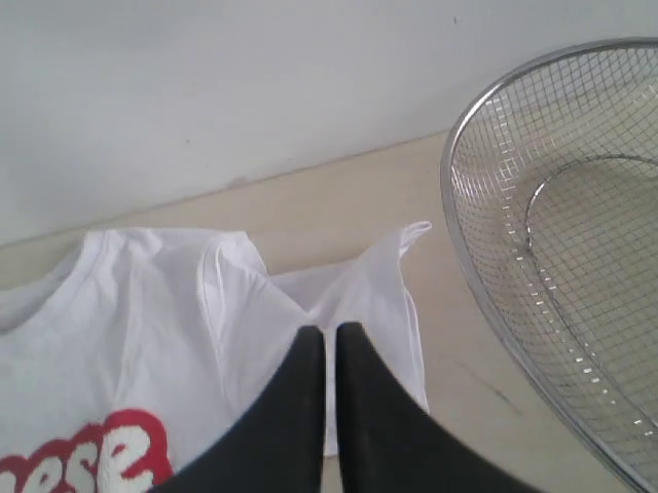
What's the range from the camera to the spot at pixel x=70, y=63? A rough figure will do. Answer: That's 36 centimetres.
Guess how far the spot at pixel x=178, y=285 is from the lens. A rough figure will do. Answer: It's 40 centimetres away.
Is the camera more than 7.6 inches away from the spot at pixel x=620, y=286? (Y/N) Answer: Y
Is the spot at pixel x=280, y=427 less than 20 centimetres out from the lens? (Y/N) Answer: Y
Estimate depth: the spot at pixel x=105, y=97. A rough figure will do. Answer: It's roughly 39 centimetres from the lens.
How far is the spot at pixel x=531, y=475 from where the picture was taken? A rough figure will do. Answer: It's about 27 centimetres away.
